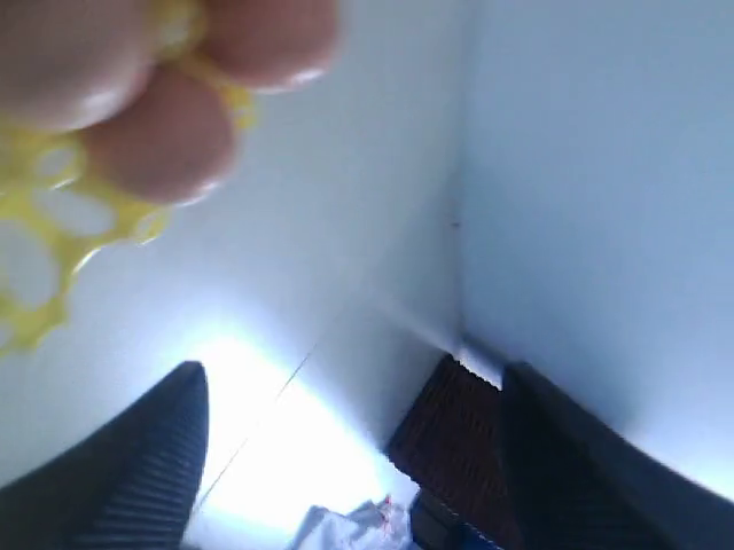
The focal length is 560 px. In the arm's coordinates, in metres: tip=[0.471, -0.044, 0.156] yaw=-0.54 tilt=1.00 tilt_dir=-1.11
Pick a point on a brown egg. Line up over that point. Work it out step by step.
Brown egg: at (166, 149)
Spot straight below the gripper: (49, 178)
Error right in the image ≈ 0.027 m
Error up in the image ≈ 0.003 m
Image right, in the arm's axes = (cos(yaw), sin(yaw)) = (cos(-0.54), sin(-0.54)) = (0.858, -0.514)
Image up, in the arm's axes = (-sin(yaw), cos(yaw)) = (0.514, 0.858)
Move = error right × image right + error up × image up = 0.027 × (0.858, -0.514) + 0.003 × (0.514, 0.858) = (0.025, -0.011) m
Goal = tip + move = (0.471, -0.044) + (0.025, -0.011) = (0.496, -0.055) m
Distance to move = √(0.025² + (-0.011)²) = 0.027 m
Lined up before moving (within 0.02 m)? 0.027 ≥ 0.02, so no
